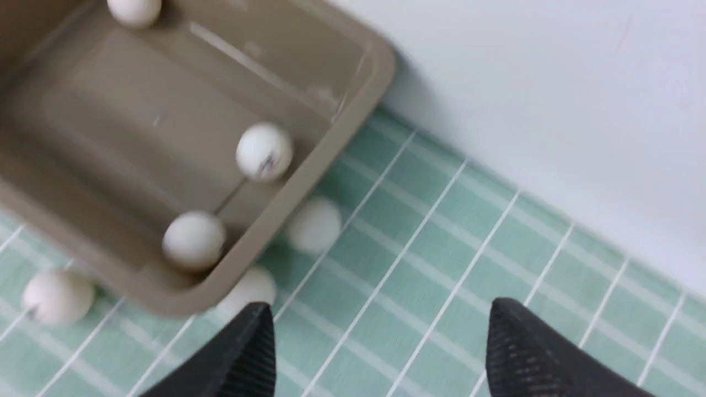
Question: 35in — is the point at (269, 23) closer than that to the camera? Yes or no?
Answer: yes

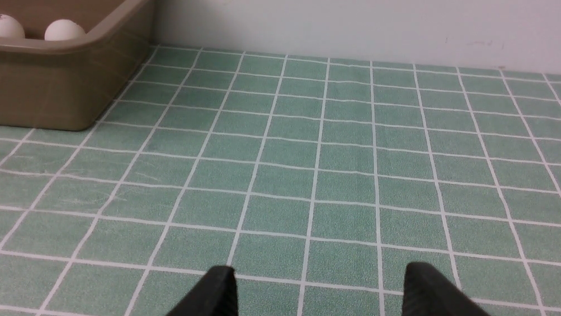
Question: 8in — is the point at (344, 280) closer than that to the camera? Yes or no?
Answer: no

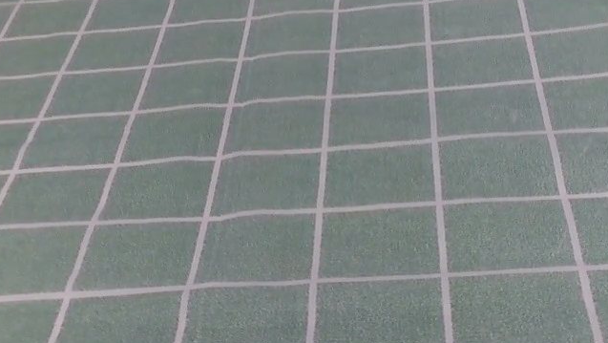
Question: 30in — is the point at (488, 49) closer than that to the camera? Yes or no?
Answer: yes

